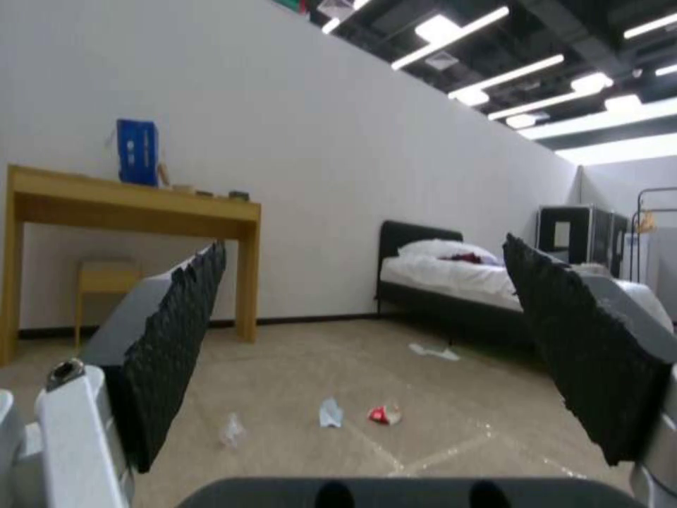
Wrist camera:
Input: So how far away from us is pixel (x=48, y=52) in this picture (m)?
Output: 2.140
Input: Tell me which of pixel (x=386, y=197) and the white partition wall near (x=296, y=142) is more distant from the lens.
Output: pixel (x=386, y=197)
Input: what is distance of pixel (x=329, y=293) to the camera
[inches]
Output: 134.6
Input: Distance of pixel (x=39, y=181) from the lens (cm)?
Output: 185.7
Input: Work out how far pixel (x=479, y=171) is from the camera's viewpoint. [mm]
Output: 4755
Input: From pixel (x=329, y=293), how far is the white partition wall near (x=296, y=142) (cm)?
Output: 113.7
